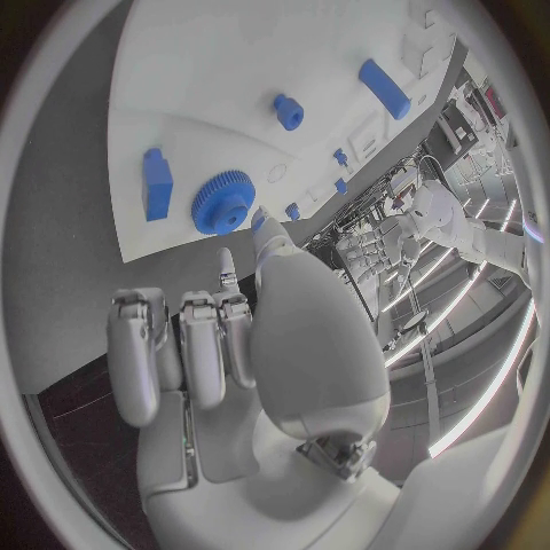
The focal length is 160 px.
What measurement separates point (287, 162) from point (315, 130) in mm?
42

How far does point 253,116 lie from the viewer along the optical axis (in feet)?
0.219

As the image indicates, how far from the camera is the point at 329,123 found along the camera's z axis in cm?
10.2

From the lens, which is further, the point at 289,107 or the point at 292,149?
the point at 292,149

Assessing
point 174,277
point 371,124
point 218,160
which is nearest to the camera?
point 218,160

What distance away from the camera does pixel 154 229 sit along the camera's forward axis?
106 millimetres

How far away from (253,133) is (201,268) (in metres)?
0.219

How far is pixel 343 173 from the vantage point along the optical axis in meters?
0.253

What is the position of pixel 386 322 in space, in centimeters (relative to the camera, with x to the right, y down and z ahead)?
(321.3, 104.4, 347.5)

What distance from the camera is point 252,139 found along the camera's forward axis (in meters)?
0.094

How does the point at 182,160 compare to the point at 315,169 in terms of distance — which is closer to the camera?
the point at 182,160

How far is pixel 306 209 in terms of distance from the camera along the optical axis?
0.311 m

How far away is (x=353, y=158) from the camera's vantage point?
0.707 ft

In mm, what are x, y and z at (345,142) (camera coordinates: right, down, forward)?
(100, -140, 162)

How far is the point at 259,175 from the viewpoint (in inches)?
5.39

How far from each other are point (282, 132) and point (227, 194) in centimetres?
5.6

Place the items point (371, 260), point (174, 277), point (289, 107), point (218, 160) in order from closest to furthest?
point (289, 107) → point (218, 160) → point (174, 277) → point (371, 260)

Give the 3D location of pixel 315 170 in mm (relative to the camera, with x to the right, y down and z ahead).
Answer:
(63, -116, 189)

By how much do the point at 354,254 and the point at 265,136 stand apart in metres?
0.318

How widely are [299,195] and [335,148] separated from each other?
0.081m

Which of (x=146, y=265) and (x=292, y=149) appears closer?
(x=292, y=149)

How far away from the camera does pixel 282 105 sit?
0.202 ft

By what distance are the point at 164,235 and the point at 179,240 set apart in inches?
0.82
